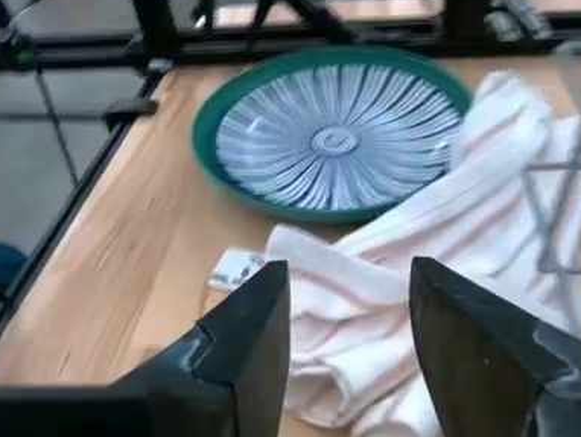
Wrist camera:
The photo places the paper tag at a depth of 36.6 centimeters.
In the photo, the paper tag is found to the left of the gripper.
